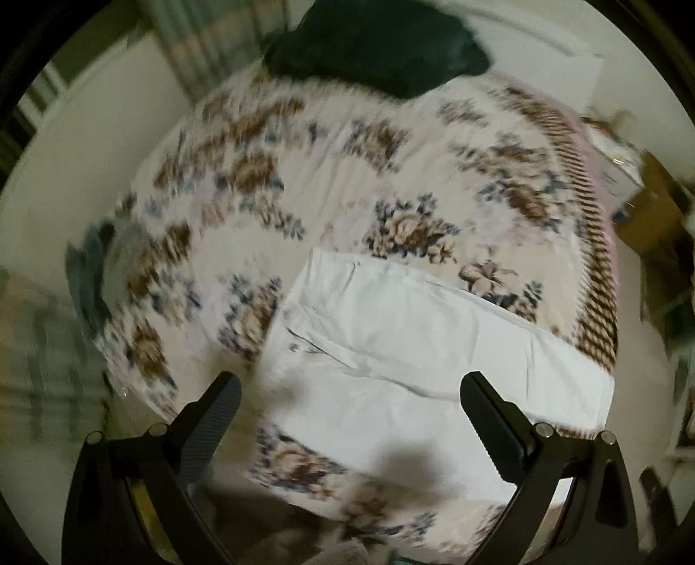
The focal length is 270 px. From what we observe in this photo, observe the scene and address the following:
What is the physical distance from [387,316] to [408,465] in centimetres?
37.9

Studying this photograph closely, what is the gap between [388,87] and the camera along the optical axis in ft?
2.94

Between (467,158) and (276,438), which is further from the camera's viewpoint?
(467,158)

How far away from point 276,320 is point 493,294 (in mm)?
577

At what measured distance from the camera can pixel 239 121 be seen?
0.90m

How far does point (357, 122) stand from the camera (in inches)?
34.10

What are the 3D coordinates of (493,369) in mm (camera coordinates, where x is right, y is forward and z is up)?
(350, 586, -185)

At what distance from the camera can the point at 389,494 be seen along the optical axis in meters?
0.52

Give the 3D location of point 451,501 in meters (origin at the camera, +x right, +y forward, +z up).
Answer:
(0.248, 0.496, -0.529)

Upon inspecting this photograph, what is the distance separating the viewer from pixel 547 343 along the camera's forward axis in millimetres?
587

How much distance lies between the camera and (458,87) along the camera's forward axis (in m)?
0.98

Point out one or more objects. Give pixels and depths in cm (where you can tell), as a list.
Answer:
- dark blanket [382, 44]
- bed [329, 208]: 75.0 cm
- pants [416, 347]: 61.9 cm

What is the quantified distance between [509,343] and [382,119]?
35.78 inches

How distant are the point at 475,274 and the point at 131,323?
3.619ft

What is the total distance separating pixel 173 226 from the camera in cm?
75.0

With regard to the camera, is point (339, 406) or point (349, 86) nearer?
point (339, 406)

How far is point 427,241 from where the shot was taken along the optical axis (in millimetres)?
705

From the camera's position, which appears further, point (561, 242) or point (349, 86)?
point (349, 86)
